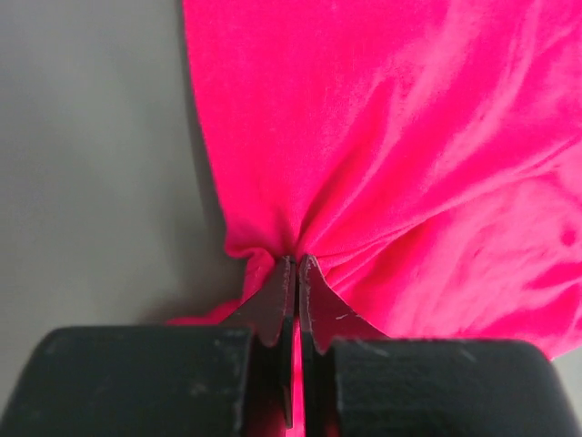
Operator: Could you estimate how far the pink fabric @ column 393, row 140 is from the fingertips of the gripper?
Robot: ~6.5 cm
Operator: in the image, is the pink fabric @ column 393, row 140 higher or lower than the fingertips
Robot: higher
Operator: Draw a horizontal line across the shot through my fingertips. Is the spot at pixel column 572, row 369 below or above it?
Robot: below
